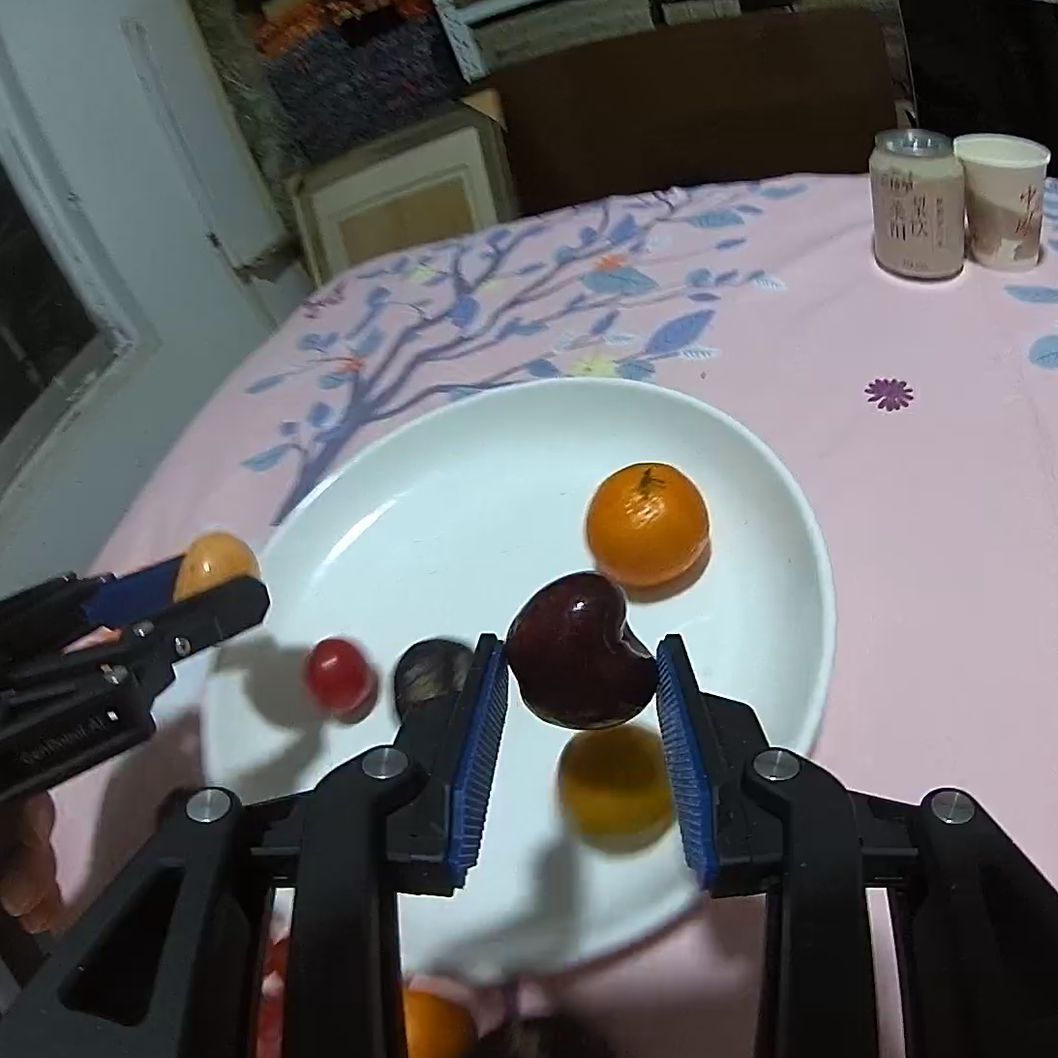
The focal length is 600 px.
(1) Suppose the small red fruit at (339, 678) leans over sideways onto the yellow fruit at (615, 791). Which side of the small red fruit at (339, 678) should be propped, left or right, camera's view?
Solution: Right.
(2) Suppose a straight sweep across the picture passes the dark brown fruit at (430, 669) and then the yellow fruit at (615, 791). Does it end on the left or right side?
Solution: Right.
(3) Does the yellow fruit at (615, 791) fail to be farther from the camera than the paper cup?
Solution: Yes.
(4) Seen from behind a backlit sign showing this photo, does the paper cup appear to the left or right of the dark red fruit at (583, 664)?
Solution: Left.
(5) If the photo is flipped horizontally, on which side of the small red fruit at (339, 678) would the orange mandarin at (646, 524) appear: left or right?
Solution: Left.
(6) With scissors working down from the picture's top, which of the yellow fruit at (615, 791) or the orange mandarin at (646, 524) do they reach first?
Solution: The orange mandarin.
